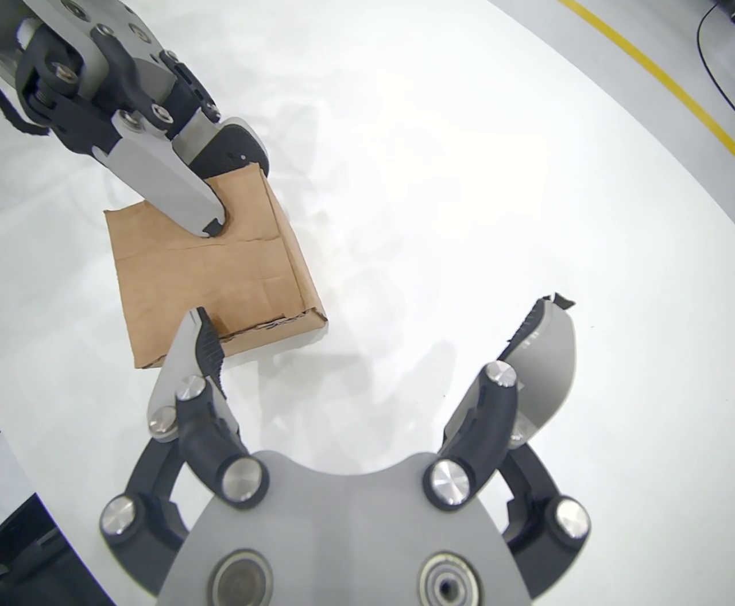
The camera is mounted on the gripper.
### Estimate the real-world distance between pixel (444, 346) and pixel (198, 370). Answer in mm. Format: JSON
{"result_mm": 168}

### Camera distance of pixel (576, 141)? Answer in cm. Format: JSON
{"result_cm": 23.7}

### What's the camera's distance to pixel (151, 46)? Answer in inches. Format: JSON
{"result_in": 4.8}

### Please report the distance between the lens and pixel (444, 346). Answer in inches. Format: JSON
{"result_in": 8.1}

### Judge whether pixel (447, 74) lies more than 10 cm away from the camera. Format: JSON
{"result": true}

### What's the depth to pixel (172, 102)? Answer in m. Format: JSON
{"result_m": 0.137}

